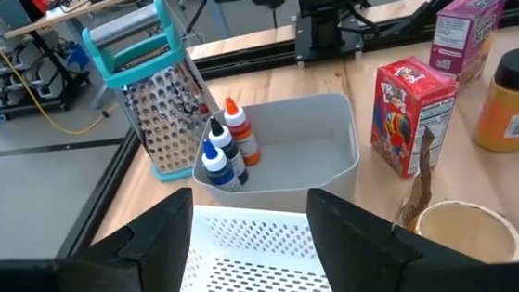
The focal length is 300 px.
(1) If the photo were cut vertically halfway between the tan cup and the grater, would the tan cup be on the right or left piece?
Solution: right
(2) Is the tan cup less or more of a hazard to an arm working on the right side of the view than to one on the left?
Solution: more
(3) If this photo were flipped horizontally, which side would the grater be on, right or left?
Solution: right
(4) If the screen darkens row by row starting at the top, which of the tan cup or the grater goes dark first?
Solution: the grater
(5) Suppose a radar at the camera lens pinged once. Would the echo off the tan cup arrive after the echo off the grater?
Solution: no
